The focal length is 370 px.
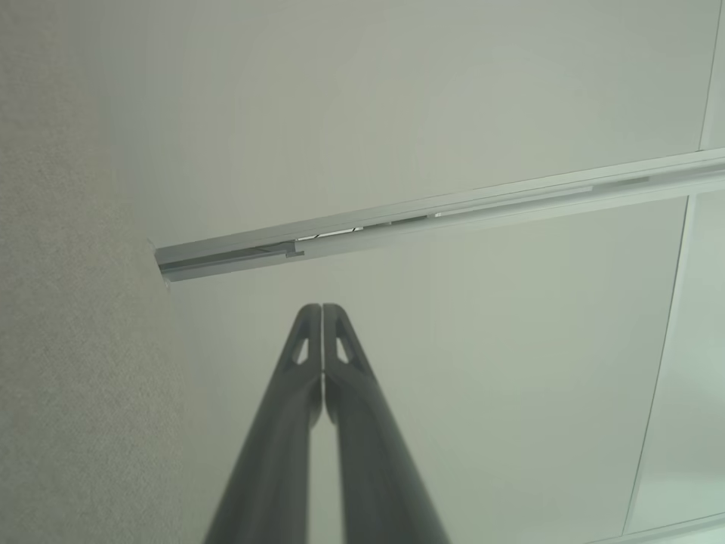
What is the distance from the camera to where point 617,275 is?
0.823 m

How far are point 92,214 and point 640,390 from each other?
116.8 cm

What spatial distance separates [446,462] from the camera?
923 millimetres

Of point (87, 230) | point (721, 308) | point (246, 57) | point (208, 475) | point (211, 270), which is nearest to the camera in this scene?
point (87, 230)

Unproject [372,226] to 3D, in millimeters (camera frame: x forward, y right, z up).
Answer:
(697, 17, 86)

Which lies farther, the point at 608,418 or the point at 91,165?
the point at 608,418

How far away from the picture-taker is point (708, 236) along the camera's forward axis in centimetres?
84.0

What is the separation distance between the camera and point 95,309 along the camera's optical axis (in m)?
0.236

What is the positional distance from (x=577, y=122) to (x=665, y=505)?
1126 mm

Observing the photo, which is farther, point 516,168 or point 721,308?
point 721,308

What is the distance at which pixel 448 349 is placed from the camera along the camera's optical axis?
0.814 m

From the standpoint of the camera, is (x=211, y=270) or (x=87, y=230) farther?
(x=211, y=270)

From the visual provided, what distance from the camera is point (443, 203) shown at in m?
0.700

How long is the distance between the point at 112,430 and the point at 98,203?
0.558 feet

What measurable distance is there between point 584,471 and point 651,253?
576 mm

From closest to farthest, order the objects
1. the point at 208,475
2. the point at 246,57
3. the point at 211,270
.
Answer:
1. the point at 208,475
2. the point at 246,57
3. the point at 211,270

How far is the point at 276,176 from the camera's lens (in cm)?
62.9

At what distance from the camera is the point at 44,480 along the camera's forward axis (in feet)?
0.539

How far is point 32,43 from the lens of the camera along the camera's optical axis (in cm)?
22.2

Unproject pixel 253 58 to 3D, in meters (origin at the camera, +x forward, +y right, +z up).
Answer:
(0.563, -0.169, 0.330)

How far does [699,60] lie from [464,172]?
46.2 centimetres

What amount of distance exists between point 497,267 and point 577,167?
22.8cm

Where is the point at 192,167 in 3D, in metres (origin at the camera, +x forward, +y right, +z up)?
(0.600, -0.286, 0.177)
